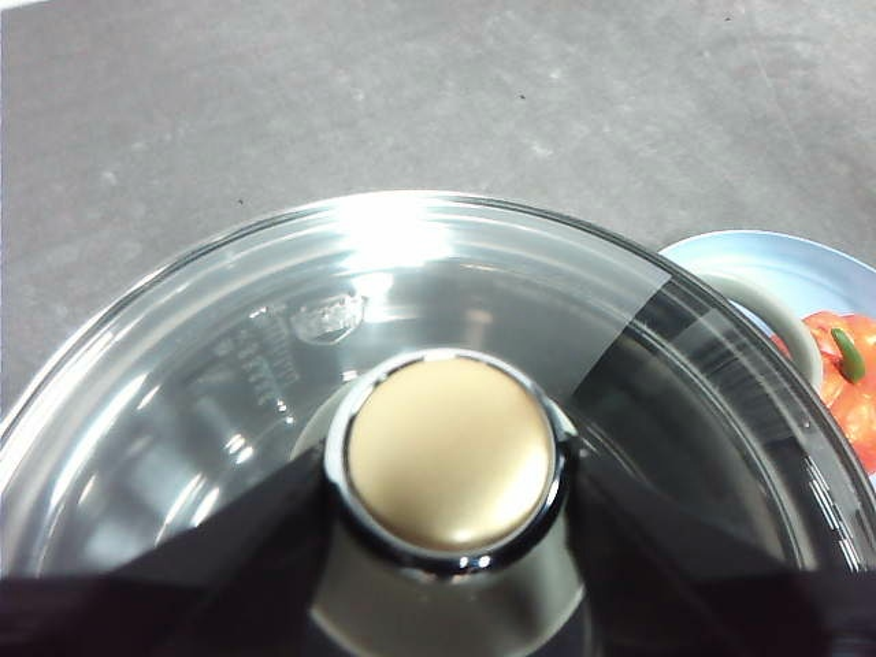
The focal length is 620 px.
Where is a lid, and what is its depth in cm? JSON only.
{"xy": [181, 407], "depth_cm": 20.4}
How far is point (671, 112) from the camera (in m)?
0.48
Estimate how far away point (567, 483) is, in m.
0.12
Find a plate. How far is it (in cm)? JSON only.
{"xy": [813, 277], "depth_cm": 38.0}
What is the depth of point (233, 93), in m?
0.47
